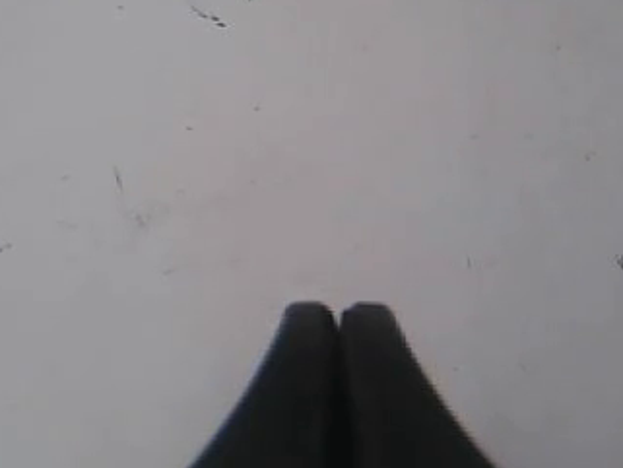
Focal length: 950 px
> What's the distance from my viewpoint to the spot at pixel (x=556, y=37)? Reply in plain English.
The spot at pixel (x=556, y=37) appears at a camera distance of 12.1 inches.
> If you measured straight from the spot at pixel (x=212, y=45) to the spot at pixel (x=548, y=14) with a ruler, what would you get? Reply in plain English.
distance from the spot at pixel (x=212, y=45) to the spot at pixel (x=548, y=14) is roughly 4.4 inches
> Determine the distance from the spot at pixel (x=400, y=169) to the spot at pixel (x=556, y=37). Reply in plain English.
Going straight from the spot at pixel (x=400, y=169) to the spot at pixel (x=556, y=37) covers 3.1 inches.
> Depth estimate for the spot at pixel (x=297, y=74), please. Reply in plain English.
Seen from the camera, the spot at pixel (x=297, y=74) lies at a depth of 11.6 inches.
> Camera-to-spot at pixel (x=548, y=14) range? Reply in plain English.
The camera is separated from the spot at pixel (x=548, y=14) by 12.3 inches.
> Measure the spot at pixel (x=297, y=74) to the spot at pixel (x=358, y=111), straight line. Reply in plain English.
The spot at pixel (x=358, y=111) lies at a distance from the spot at pixel (x=297, y=74) of about 0.9 inches.
